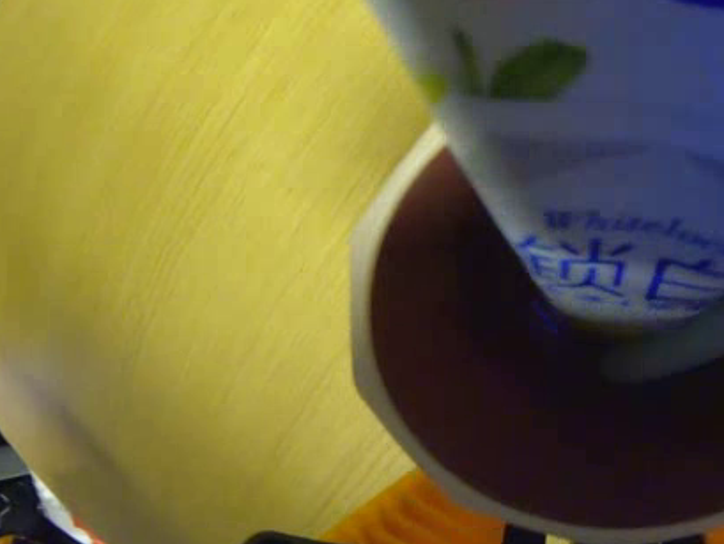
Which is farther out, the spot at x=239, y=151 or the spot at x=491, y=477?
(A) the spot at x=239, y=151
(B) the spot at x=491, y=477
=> A
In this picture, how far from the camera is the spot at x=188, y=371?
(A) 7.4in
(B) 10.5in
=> B
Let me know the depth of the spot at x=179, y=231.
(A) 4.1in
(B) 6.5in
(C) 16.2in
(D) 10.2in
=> D
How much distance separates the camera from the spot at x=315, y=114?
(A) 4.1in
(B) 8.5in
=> B
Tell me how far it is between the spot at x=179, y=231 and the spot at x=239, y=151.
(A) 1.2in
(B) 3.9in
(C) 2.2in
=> C
